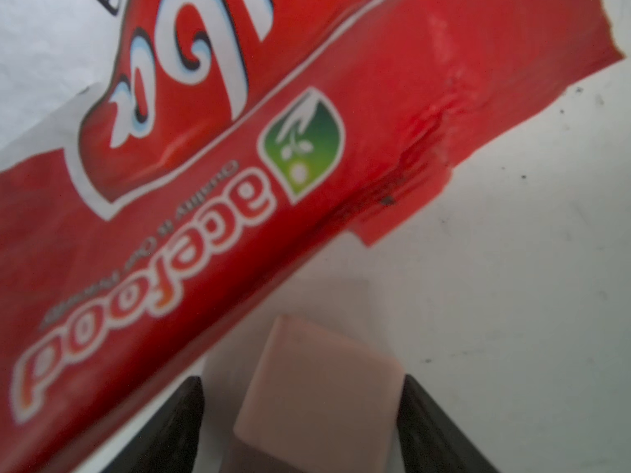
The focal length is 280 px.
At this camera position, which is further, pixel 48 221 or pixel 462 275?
pixel 462 275

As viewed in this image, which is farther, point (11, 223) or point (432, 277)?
point (432, 277)

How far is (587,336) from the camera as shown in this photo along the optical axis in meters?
0.109

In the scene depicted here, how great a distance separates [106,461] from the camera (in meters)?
0.091

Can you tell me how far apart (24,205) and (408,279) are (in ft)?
0.383

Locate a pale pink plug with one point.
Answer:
(317,399)

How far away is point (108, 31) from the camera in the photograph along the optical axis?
0.075 m

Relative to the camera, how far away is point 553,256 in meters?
0.115

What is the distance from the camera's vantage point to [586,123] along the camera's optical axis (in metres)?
0.130

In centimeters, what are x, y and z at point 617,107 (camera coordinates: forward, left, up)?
(13.3, -13.6, 5.5)

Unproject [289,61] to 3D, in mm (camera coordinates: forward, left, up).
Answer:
(64, 6, 38)

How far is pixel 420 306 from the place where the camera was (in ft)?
0.356

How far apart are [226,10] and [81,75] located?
5.0cm

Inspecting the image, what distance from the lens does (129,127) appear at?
0.232ft

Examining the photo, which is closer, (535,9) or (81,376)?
(81,376)

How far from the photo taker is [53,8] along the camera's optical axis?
0.074 metres

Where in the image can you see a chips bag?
(205, 159)

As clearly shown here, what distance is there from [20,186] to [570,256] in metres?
0.181

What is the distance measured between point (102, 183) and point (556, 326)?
15.3 cm
